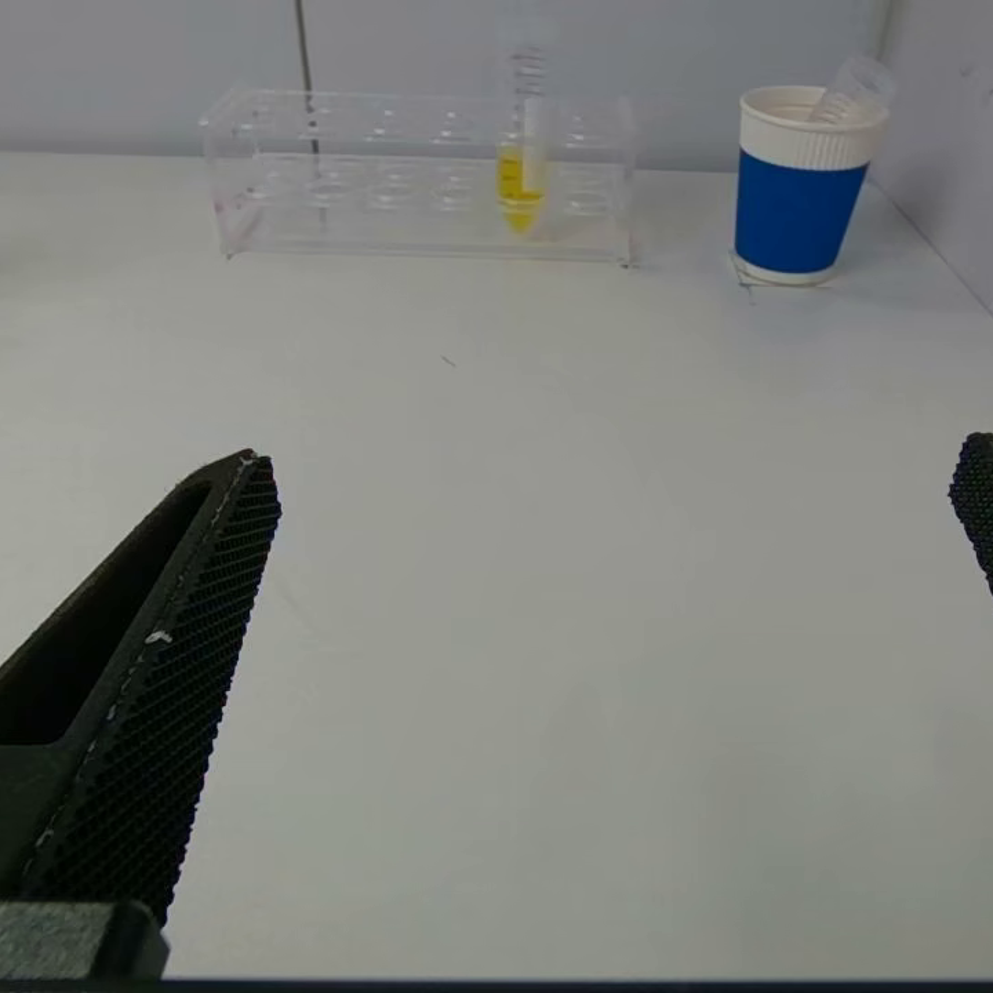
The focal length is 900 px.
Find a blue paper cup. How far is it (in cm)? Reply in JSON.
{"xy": [806, 156], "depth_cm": 45.7}
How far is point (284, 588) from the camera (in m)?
0.307
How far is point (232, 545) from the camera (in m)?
0.110
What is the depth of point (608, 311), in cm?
47.7
